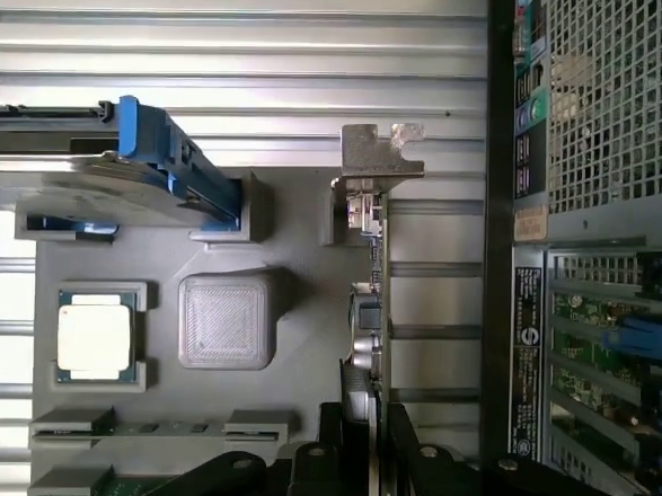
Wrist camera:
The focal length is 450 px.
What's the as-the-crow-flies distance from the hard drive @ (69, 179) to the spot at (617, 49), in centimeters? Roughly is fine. approx 20 centimeters
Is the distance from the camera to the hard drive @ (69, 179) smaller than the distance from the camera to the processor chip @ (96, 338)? Yep
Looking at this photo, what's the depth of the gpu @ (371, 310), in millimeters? I'd say 137 millimeters.
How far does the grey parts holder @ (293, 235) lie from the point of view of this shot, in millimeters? It's about 274 millimeters away.
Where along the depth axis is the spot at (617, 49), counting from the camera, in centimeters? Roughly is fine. Roughly 17 centimeters.
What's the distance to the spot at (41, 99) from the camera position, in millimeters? I'd estimate 283 millimeters.
